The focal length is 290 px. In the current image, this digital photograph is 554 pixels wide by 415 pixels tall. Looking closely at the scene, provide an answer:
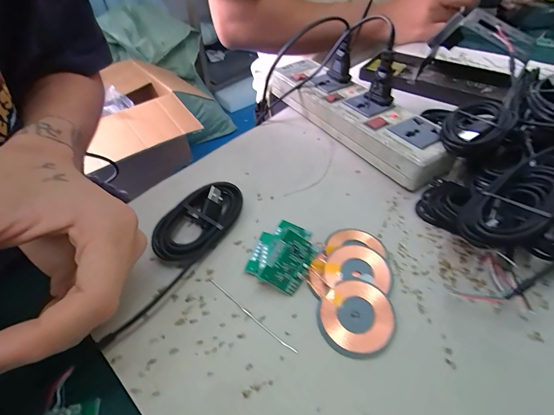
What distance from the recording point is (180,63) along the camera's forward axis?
1.35 m

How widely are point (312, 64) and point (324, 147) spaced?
122mm

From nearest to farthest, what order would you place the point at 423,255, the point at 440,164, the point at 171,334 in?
the point at 171,334 → the point at 423,255 → the point at 440,164

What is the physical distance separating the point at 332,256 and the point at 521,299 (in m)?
0.10

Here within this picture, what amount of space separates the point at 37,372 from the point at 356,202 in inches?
8.77

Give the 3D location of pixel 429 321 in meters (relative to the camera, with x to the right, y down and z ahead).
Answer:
(0.086, 0.064, 0.163)

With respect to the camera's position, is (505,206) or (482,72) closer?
(505,206)

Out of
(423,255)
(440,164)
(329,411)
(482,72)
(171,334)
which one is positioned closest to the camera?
(329,411)

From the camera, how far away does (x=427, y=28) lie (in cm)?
42.0

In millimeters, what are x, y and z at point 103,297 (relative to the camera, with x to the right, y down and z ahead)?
(-72, 38, 120)

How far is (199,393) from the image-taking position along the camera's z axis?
143 millimetres

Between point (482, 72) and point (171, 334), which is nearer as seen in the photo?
point (171, 334)

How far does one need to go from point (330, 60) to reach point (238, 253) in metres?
0.23

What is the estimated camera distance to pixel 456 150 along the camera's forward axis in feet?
0.70

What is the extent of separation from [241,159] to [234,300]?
13.3 cm

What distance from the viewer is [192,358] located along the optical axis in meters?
0.15

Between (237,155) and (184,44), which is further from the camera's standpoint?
(184,44)

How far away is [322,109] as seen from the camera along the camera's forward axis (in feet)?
0.93

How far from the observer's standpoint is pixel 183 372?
0.493 ft

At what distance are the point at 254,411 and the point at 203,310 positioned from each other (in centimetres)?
6.0

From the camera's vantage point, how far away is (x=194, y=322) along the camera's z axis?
169 millimetres

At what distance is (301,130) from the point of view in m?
0.29

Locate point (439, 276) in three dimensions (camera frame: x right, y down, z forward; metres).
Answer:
(0.102, 0.043, 0.182)
